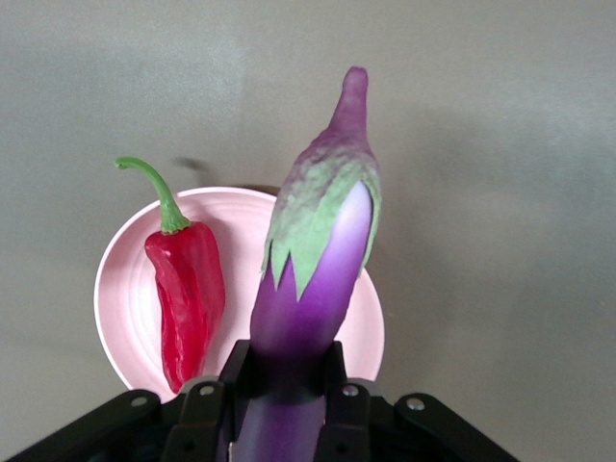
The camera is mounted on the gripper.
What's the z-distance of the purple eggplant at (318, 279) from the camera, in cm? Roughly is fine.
The depth is 12 centimeters.

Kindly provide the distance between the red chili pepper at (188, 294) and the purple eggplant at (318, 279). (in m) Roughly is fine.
They're about 0.14 meters apart.

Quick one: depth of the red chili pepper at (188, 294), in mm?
Maybe 234 millimeters.

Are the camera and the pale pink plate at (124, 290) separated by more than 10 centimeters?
yes

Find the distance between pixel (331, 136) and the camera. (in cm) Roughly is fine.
It's roughly 12 centimeters from the lens.

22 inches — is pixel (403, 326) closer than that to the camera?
yes

